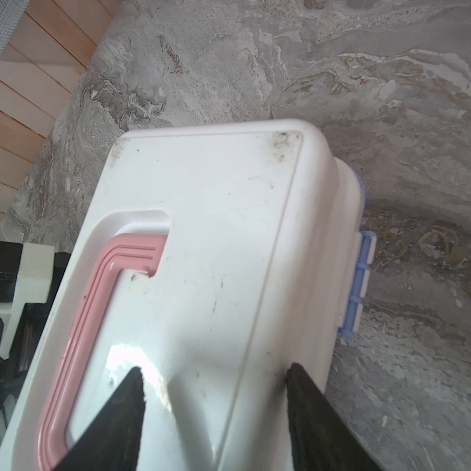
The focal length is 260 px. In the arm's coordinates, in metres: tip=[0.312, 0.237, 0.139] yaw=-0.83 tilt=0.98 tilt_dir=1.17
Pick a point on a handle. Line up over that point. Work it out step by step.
Handle: pixel (95, 306)
Spot straight below the gripper: (206, 380)
Gap right in the image ≈ -0.071 m
Gap up in the image ≈ 0.029 m
Image right, in the arm's axes = (cos(yaw), sin(yaw)) = (cos(-0.83), sin(-0.83)) = (0.675, -0.738)
Image up, in the arm's axes = (-sin(yaw), cos(yaw)) = (0.738, 0.675)
Move = gap right × image right + gap up × image up = -0.071 × (0.675, -0.738) + 0.029 × (0.738, 0.675) = (-0.027, 0.072) m
Goal = tip + move = (0.312, 0.237) + (-0.027, 0.072) = (0.285, 0.309) m
Distance to move = √((-0.027)² + 0.072²) = 0.077 m
Lined up before moving (within 0.02 m)? 0.077 ≥ 0.02, so no
